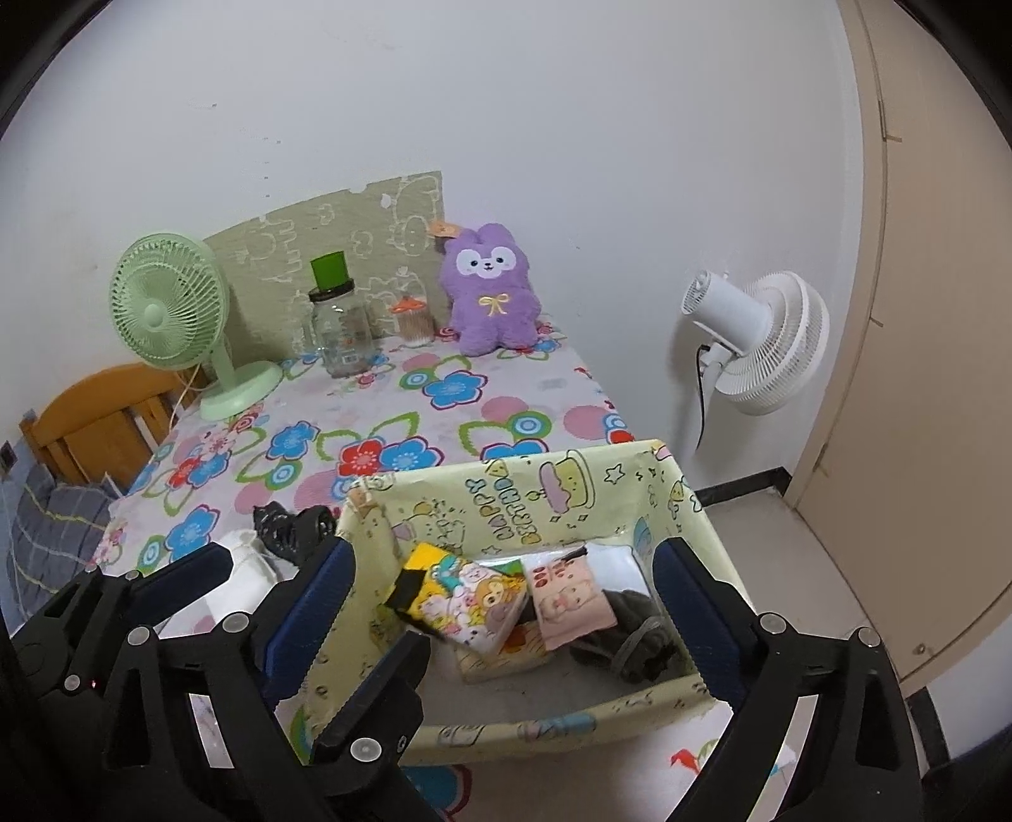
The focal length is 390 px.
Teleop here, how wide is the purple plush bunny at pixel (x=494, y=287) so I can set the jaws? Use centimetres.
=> Roughly 13.1 cm.
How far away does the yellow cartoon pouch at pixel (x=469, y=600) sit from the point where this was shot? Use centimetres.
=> Roughly 20.2 cm.
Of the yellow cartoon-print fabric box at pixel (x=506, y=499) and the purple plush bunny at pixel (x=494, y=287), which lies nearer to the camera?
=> That's the yellow cartoon-print fabric box.
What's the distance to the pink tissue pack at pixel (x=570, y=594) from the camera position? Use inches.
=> 8.3 in from the camera.
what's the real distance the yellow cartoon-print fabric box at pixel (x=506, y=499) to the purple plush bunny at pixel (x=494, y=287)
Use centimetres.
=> Just about 39.6 cm.
